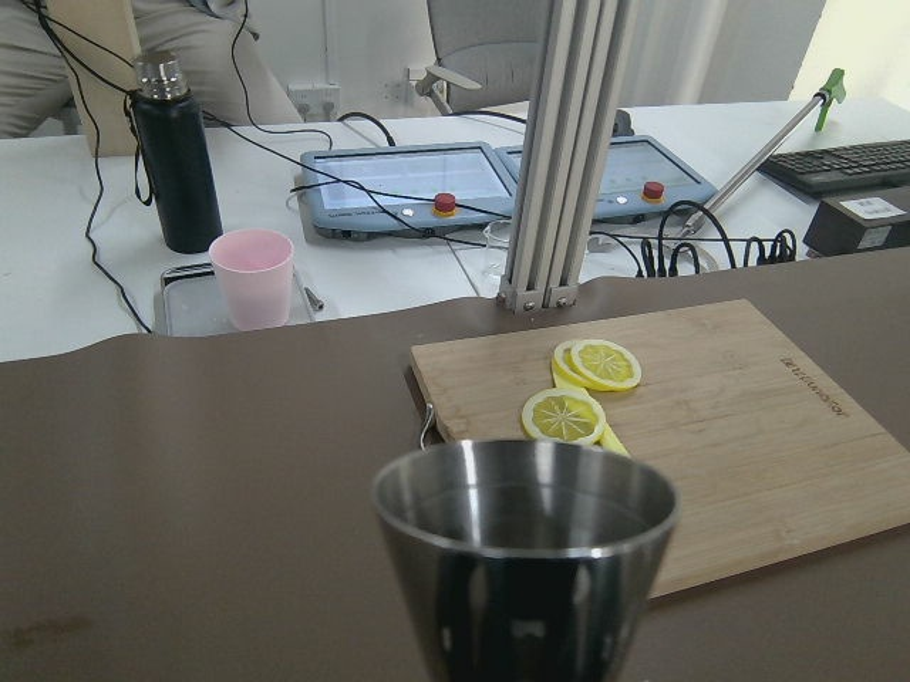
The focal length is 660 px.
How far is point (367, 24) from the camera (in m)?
2.270
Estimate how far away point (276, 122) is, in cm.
121.7
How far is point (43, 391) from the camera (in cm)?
48.3
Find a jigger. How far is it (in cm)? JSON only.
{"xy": [555, 596], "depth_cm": 17.3}
